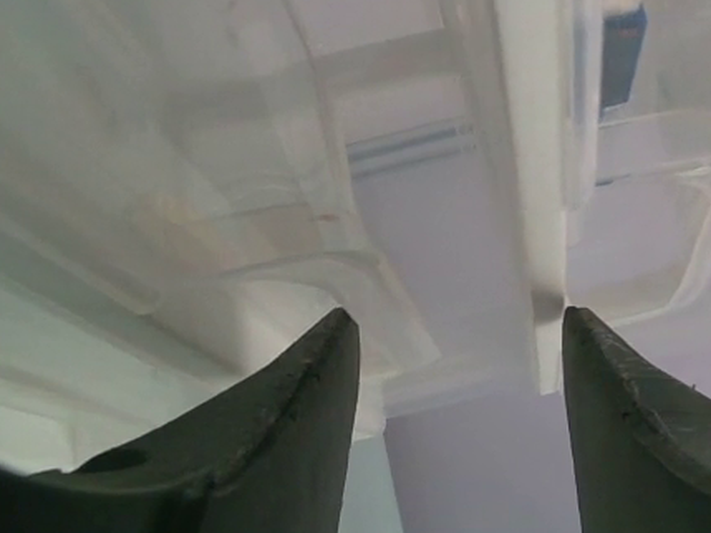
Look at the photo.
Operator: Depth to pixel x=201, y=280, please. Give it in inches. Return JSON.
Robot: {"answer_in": 6}
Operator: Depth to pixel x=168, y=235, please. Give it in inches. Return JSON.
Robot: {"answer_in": 5}
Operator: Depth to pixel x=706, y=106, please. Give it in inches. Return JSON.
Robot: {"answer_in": 4}
